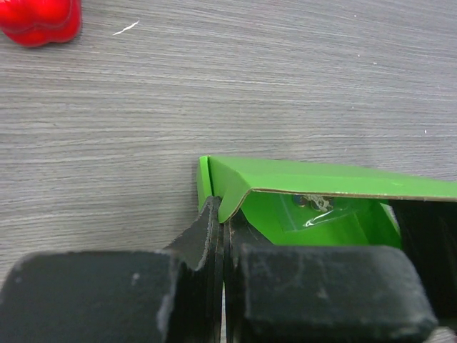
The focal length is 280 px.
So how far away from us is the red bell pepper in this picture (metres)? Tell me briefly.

Estimated at 0.168 m.

